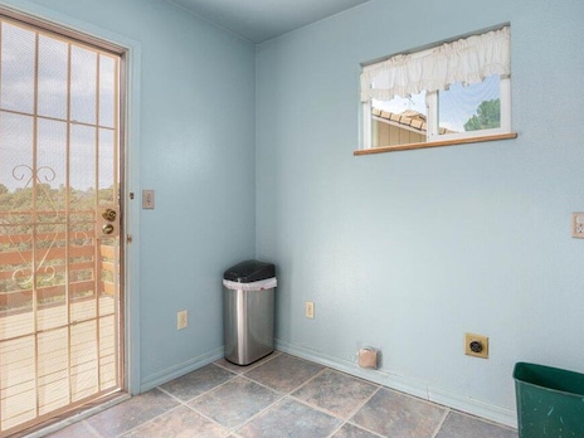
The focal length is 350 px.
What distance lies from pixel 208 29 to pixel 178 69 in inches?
16.1

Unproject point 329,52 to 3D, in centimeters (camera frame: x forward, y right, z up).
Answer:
(231, 26, 113)

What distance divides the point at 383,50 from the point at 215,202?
4.84 feet

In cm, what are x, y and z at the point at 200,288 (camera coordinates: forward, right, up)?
(245, -60, -46)

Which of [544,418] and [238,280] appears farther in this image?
[238,280]

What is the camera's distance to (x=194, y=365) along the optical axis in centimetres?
243

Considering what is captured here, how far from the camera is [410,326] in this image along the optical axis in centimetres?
203

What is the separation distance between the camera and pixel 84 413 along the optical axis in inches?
76.3

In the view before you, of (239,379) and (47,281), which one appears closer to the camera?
(47,281)

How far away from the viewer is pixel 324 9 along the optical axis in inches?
87.1

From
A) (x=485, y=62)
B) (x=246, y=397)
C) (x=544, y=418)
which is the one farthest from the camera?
(x=246, y=397)

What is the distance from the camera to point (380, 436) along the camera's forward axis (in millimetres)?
1681

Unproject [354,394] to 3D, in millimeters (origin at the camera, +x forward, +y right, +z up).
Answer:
(2053, 366, -1000)

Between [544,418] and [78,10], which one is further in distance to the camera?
[78,10]

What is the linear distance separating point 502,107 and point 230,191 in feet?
5.94

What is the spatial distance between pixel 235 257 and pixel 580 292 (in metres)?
2.07

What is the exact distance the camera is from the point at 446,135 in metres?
1.89

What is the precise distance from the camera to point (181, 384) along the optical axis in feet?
7.37

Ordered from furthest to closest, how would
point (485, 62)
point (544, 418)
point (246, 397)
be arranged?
point (246, 397), point (485, 62), point (544, 418)

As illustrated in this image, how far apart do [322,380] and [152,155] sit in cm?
171

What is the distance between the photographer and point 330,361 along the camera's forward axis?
94.6 inches

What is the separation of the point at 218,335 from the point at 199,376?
1.01 ft

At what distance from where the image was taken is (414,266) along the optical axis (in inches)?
78.7
